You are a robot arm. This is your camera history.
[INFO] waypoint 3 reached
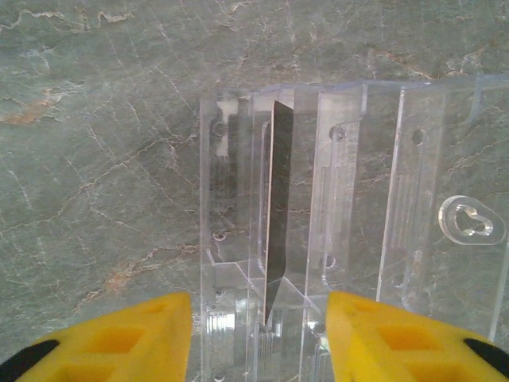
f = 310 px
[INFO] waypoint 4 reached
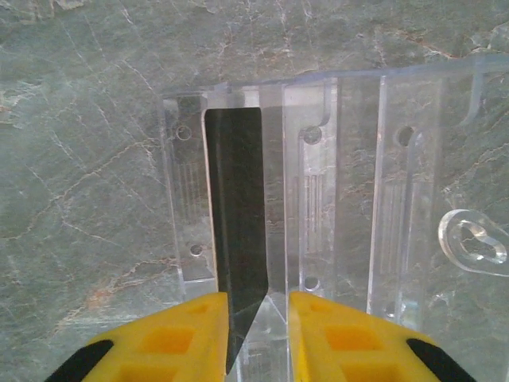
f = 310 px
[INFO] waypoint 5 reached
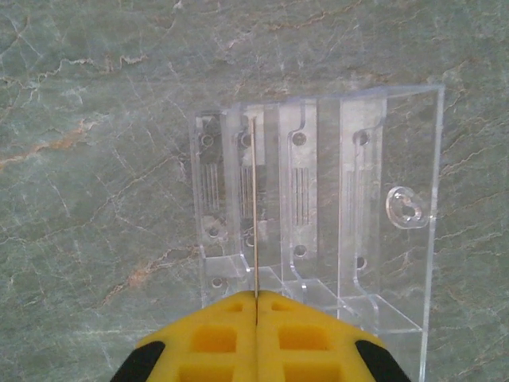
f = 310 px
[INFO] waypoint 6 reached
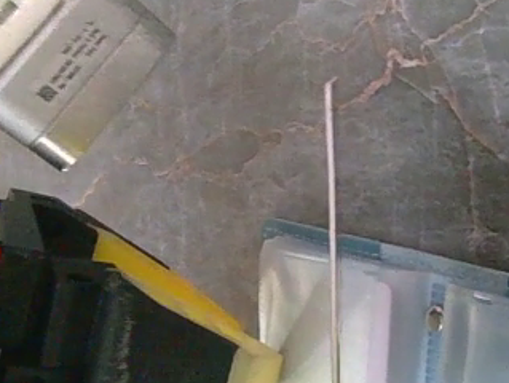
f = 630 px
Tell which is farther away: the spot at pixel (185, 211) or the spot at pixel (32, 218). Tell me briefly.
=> It's the spot at pixel (185, 211).
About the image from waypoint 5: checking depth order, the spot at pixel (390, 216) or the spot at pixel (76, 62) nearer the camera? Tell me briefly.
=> The spot at pixel (76, 62) is closer.
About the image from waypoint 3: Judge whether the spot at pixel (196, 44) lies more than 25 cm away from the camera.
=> nope
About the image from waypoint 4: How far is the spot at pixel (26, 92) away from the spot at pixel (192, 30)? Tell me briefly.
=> About 7.9 cm, straight-line.
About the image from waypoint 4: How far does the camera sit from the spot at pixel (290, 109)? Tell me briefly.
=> The depth is 15.5 cm.
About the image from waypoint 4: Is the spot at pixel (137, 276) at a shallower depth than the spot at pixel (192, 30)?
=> nope
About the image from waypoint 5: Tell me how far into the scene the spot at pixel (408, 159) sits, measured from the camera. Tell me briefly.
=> 22.0 cm or so.
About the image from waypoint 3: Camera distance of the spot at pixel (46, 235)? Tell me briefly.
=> 16.8 cm from the camera.
